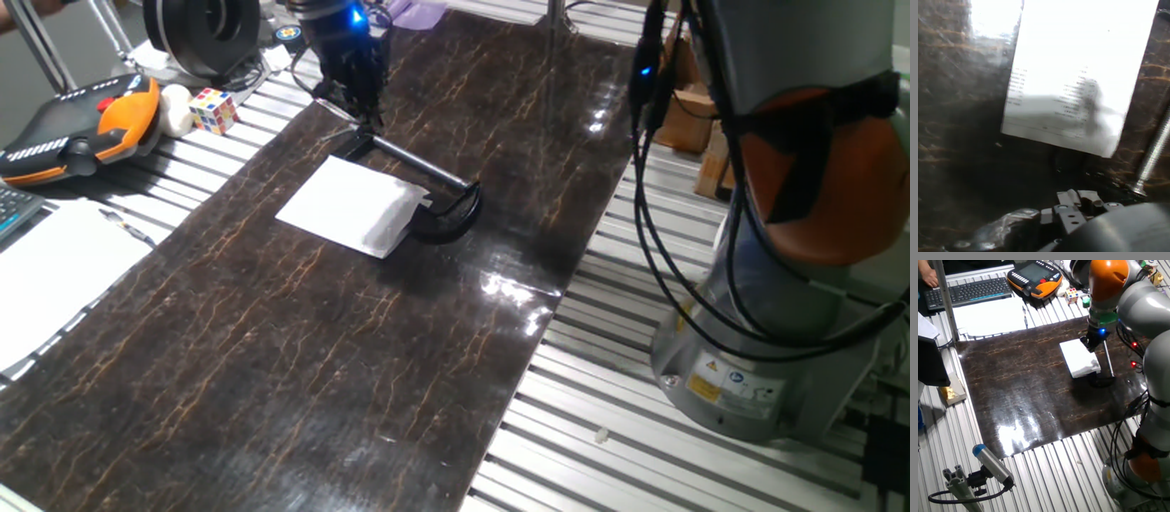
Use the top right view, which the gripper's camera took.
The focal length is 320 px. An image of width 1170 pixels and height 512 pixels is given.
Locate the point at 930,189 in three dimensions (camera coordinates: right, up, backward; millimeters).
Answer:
(-154, -86, -419)

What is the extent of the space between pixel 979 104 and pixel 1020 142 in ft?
0.240

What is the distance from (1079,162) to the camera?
43.4cm

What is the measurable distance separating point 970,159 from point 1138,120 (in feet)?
0.758

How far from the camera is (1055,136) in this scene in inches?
16.12

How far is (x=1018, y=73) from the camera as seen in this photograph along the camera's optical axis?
1.297 feet

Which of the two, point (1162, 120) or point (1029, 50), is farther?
point (1162, 120)

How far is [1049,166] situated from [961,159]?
11.8 centimetres

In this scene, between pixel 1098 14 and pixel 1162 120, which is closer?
pixel 1098 14

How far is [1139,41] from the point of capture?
1.290 ft

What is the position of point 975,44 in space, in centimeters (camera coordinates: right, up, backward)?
(-8.3, 9.9, -38.3)

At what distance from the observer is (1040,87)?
400mm

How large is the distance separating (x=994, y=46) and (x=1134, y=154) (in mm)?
237

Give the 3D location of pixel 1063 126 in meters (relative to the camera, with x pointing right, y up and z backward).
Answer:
(0.025, 0.000, -0.408)

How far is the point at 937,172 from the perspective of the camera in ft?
1.361

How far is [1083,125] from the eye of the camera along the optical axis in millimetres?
409

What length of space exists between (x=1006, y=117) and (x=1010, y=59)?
0.072 metres

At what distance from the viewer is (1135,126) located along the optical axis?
0.436 metres

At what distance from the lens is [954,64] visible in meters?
0.385

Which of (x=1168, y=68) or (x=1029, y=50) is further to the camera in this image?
(x=1168, y=68)

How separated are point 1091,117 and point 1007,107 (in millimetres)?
107
